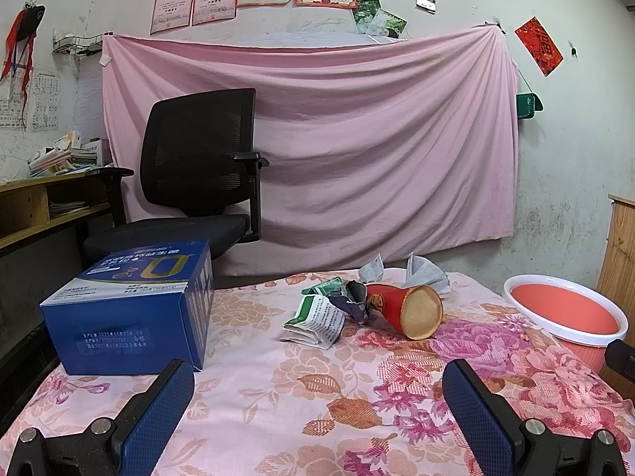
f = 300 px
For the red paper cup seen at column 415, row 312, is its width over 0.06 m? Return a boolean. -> False
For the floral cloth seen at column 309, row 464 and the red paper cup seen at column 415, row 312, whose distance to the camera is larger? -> The red paper cup.
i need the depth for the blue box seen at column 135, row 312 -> 0.200 m.
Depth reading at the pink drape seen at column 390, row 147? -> 1.112 m.
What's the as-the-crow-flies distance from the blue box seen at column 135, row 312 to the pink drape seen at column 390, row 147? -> 1.158 m.
